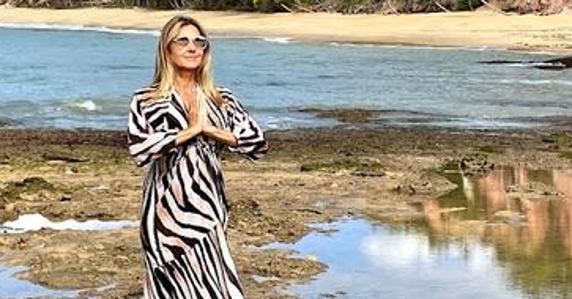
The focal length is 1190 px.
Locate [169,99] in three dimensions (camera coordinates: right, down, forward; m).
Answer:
(-0.48, -0.20, 4.86)

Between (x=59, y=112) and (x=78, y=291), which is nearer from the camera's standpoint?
(x=78, y=291)

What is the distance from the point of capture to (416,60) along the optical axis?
37.3 meters

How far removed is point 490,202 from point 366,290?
3.45 m

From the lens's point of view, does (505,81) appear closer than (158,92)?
No

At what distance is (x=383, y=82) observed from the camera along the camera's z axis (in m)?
28.5

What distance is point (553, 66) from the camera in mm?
32190

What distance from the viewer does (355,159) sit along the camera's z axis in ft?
43.9

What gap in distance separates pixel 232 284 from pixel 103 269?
3.05 meters

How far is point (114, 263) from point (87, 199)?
2.79 m

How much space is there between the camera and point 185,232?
15.9ft

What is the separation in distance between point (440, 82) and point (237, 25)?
3825cm

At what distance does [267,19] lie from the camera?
67.6 m

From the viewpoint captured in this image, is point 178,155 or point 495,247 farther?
point 495,247

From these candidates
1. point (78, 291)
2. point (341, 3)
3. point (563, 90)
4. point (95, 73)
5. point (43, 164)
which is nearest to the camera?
point (78, 291)

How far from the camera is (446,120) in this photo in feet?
62.7

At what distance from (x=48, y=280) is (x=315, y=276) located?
5.54ft

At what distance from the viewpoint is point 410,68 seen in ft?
110

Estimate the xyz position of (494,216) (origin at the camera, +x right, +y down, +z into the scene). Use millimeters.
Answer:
(1691, 544, 9648)

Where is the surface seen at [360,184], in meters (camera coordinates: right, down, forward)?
(0.72, 0.35, 11.60)

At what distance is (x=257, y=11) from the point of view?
2946 inches

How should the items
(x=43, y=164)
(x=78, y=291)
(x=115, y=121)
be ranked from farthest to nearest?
(x=115, y=121), (x=43, y=164), (x=78, y=291)

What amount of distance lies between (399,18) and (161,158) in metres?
53.5
